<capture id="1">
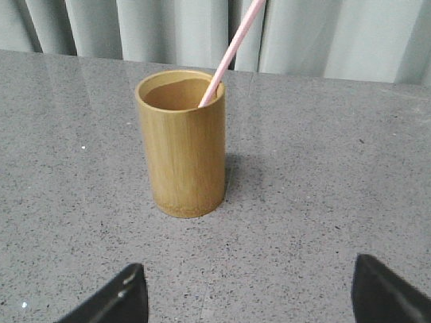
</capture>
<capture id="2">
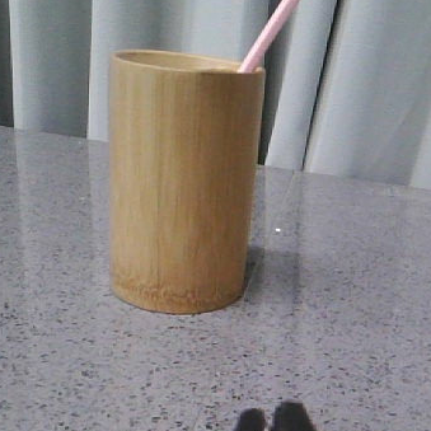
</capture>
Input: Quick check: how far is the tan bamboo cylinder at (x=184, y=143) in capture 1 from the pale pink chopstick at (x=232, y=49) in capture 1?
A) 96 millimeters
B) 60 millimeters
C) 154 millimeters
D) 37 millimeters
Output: A)
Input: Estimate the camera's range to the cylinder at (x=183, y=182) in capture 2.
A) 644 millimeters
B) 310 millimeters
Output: B)
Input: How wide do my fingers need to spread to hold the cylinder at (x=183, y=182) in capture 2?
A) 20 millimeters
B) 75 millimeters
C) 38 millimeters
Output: B)
